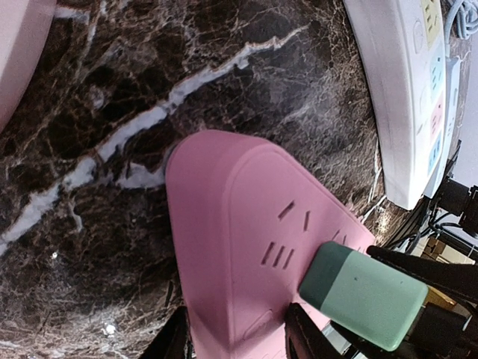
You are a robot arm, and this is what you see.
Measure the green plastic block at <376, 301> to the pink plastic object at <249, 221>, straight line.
5.2 cm.

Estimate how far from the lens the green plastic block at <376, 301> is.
6.8 cm.

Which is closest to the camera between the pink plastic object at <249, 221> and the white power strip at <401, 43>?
The pink plastic object.

